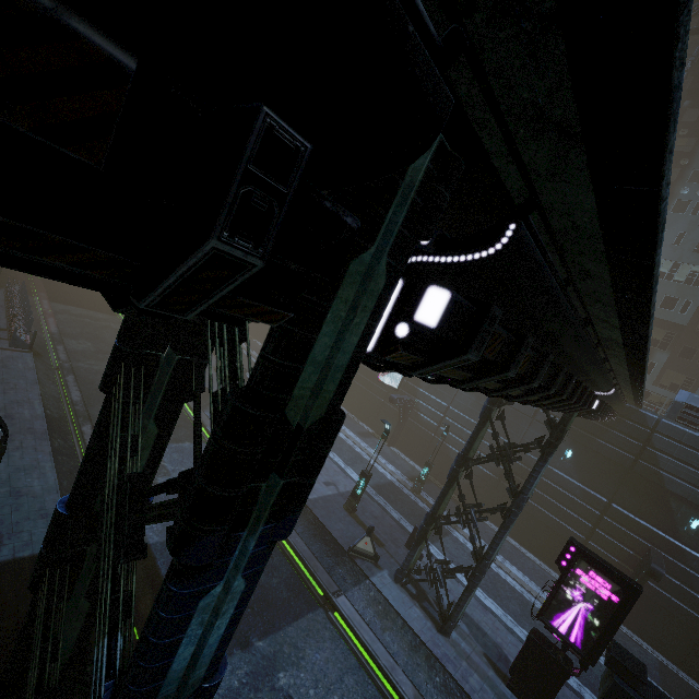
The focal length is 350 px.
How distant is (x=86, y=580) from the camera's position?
5102mm

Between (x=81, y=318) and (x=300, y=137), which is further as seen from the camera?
(x=81, y=318)

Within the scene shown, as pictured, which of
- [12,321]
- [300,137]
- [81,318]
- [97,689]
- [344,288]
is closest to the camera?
[300,137]

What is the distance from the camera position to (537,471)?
1304cm

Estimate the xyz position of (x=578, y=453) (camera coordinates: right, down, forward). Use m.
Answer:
(15.40, 7.02, 23.52)

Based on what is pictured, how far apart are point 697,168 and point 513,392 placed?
44077 millimetres

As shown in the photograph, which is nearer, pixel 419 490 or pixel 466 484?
pixel 419 490

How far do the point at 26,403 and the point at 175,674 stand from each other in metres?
19.0

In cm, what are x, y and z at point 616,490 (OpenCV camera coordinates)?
(1688, 894, 2209)

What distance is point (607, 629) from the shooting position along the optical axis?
11.7m

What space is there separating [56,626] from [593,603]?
50.3 feet

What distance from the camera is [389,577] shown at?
52.2 ft

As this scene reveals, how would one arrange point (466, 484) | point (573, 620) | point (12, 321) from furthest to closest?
point (466, 484), point (12, 321), point (573, 620)

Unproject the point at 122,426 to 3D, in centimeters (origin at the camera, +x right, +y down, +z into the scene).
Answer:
(-261, 89, 403)

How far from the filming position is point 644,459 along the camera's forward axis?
21203 millimetres

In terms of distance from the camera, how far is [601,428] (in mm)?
22797

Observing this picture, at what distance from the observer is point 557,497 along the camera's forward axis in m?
23.6

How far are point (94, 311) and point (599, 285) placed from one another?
41.8 m

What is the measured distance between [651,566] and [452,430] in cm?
1380

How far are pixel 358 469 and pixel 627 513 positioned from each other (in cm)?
1672

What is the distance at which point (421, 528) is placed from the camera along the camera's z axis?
50.6ft

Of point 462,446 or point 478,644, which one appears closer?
point 478,644

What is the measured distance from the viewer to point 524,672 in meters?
12.8
